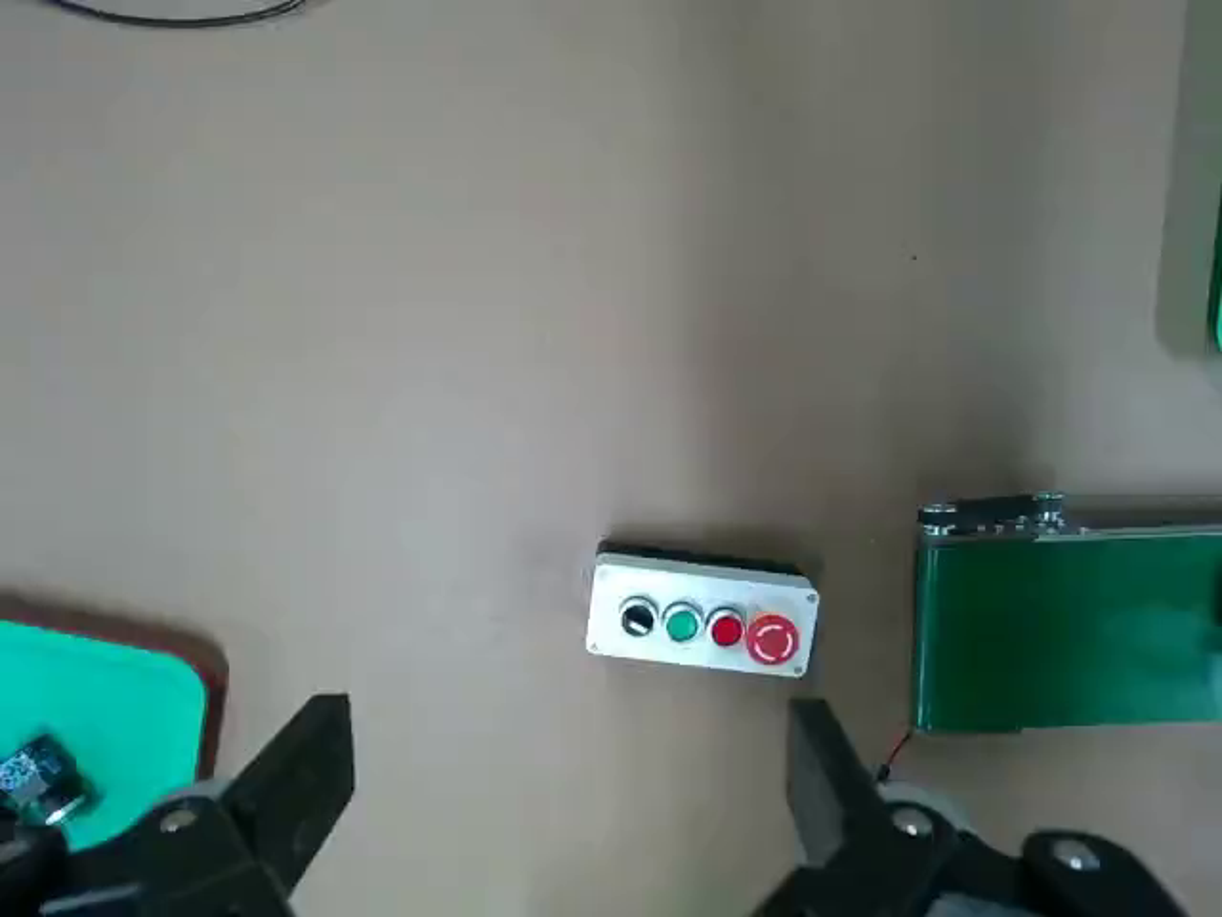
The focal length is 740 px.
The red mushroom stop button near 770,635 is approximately 38 millimeters in width.
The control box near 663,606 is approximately 84 millimeters in width.
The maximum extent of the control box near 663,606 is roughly 168 millimeters.
